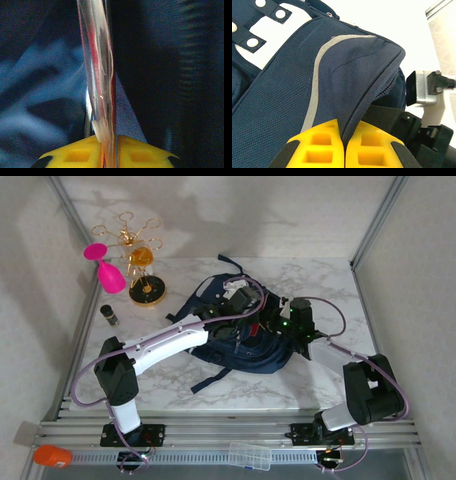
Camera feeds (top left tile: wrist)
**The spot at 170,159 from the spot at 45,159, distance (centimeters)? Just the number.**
5.3

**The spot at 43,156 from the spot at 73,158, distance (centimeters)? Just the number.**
1.5

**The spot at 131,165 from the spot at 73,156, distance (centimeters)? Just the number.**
3.0

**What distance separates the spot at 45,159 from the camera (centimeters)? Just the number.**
6.0

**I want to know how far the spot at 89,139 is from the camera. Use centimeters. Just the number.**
8.0

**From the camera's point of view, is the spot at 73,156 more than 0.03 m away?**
Yep

